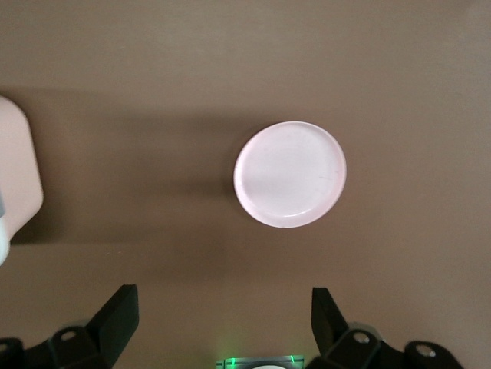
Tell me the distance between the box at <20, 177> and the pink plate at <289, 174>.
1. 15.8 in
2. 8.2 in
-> 1
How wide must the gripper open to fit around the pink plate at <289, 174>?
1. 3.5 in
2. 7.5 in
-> 2
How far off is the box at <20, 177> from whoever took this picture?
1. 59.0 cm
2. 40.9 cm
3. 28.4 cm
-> 2
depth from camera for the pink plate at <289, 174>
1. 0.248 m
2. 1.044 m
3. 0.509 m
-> 3
